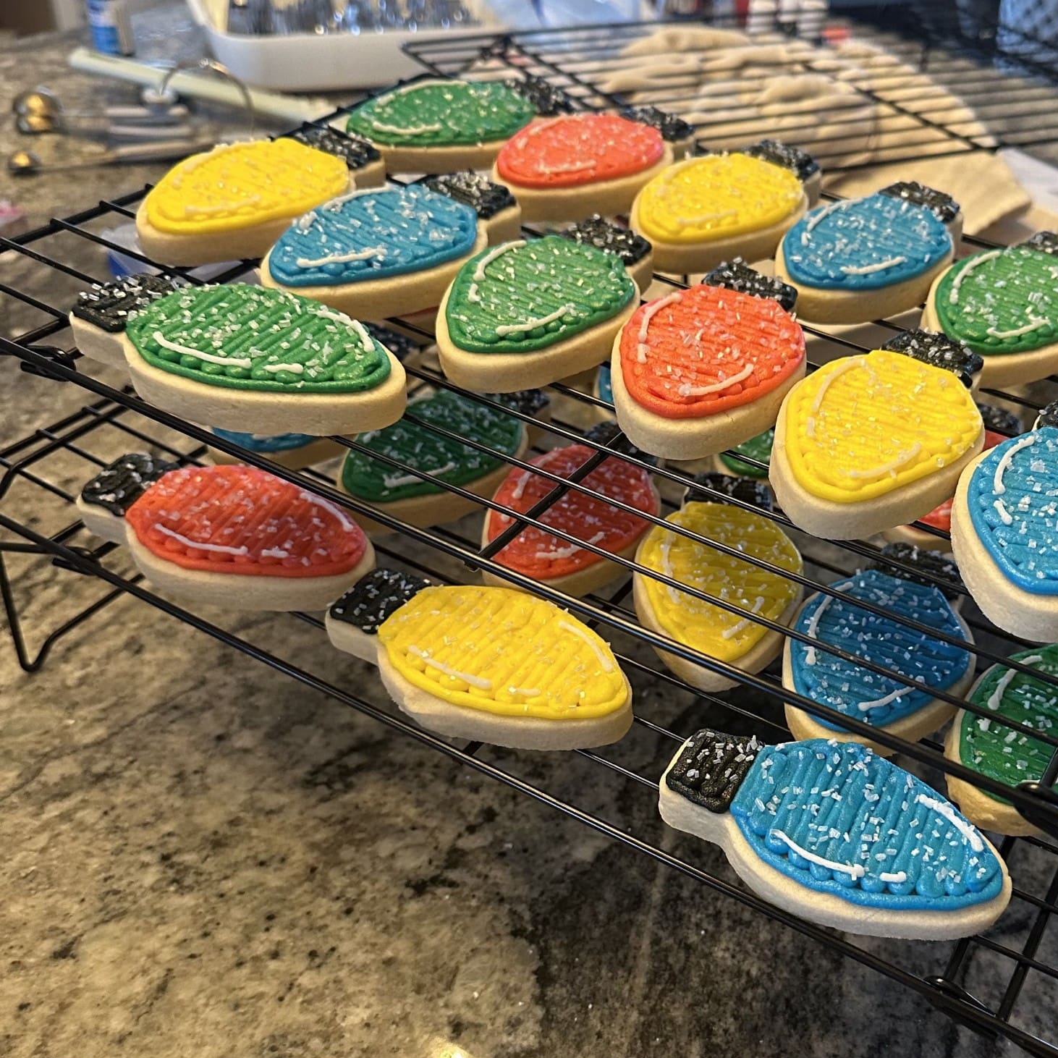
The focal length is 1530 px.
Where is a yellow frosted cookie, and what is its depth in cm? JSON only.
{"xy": [486, 663], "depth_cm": 39.3}
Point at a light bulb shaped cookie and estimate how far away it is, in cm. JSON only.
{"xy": [836, 835], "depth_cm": 35.4}
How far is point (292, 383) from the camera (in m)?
0.39
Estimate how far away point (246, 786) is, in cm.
45.3
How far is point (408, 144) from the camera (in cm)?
51.5
